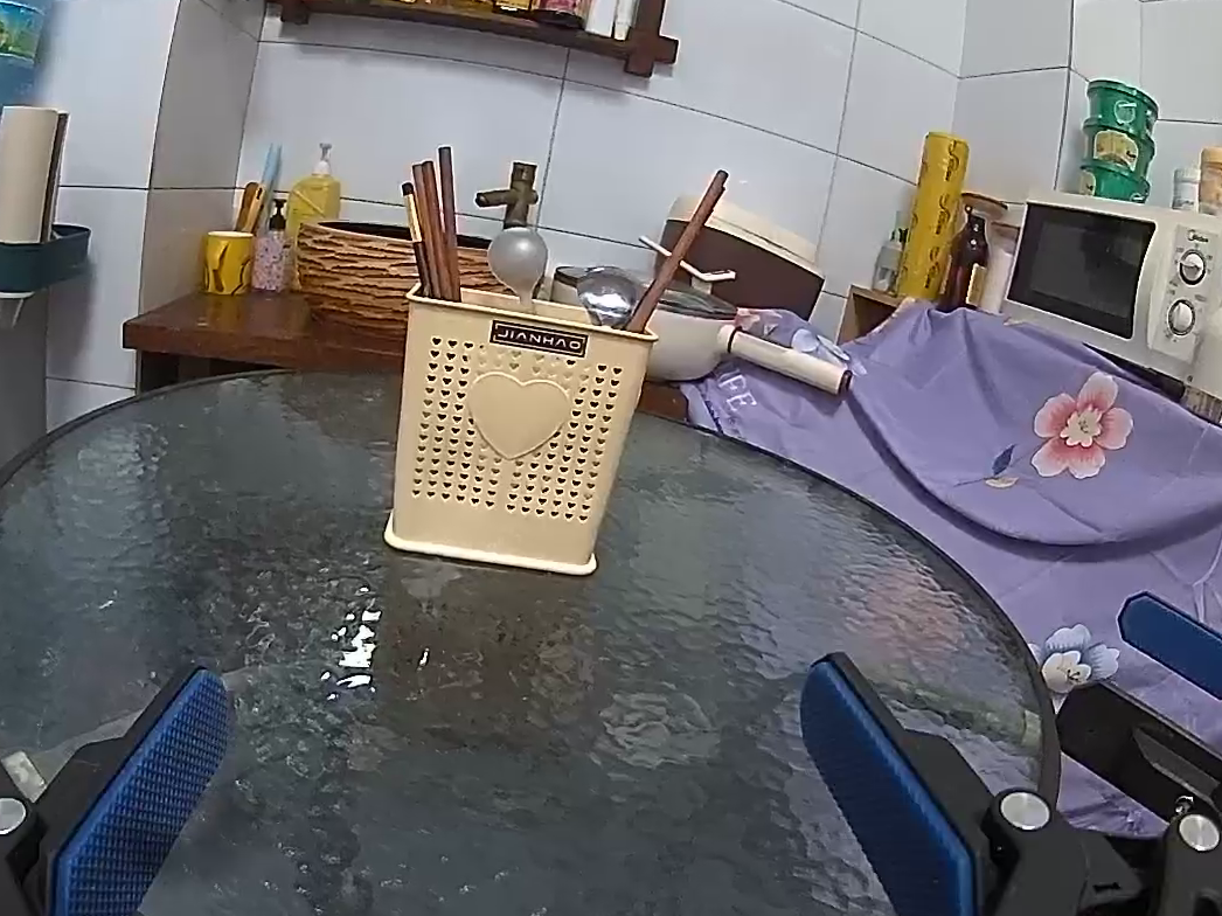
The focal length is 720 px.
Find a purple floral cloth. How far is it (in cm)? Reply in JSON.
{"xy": [1103, 444], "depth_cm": 69.3}
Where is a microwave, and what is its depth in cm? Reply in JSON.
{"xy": [1115, 269], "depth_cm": 77.9}
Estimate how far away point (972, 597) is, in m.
0.507
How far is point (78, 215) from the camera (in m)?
0.869
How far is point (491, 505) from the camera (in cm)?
43.3
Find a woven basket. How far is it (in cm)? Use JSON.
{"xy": [355, 263], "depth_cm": 92.7}
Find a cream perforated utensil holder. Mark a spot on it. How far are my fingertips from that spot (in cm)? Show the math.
Where the fingertips would meet: at (515, 645), depth ≈ 13.1 cm
Cream perforated utensil holder: at (525, 438), depth ≈ 41.3 cm
Ahead = object depth − fingertip depth = 41.3 − 13.1 = 28.2 cm
Right of the fingertips ≈ 0.5 cm
Down from the fingertips ≈ -4.6 cm
Distance = √(ahead² + right² + down²) = √(28.2² + 0.5² + (-4.6)²) = 28.6 cm
